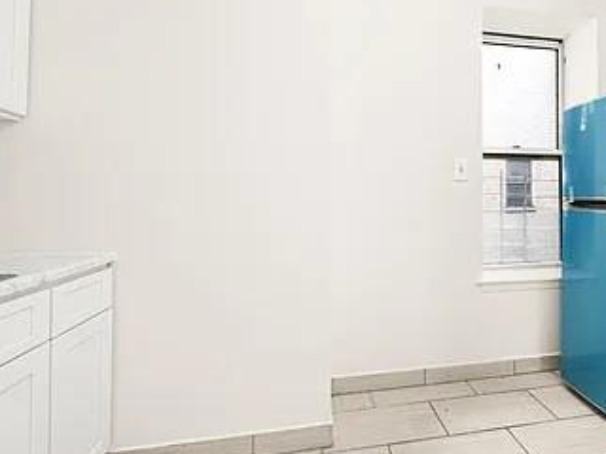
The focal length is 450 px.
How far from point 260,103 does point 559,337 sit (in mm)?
2282

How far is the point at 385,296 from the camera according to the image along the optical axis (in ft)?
8.75

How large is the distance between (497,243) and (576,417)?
45.9 inches

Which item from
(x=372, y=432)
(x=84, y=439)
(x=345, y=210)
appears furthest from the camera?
(x=345, y=210)

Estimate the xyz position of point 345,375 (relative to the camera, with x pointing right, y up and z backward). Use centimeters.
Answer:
(27, -87, -267)

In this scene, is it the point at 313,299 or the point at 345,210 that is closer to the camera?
the point at 313,299

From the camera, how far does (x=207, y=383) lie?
6.64ft

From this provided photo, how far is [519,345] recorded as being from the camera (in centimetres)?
272

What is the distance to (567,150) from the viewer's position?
241cm

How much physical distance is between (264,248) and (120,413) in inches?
33.7

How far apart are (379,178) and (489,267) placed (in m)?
0.99

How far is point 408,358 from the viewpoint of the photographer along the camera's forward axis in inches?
106

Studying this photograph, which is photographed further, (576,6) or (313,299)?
(576,6)

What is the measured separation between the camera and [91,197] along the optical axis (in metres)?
1.98

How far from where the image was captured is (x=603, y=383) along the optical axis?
2.08 metres

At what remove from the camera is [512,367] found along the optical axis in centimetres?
271

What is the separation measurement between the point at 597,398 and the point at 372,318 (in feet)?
4.16

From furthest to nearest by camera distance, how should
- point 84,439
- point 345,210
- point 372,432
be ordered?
1. point 345,210
2. point 372,432
3. point 84,439

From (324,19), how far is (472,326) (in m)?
1.94

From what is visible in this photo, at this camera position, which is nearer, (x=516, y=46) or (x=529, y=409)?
(x=529, y=409)

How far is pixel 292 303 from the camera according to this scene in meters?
2.05

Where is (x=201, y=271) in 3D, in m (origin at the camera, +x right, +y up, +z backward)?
(-0.40, -0.18, -2.02)

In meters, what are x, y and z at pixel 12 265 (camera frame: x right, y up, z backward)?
(-0.91, -0.12, -1.69)
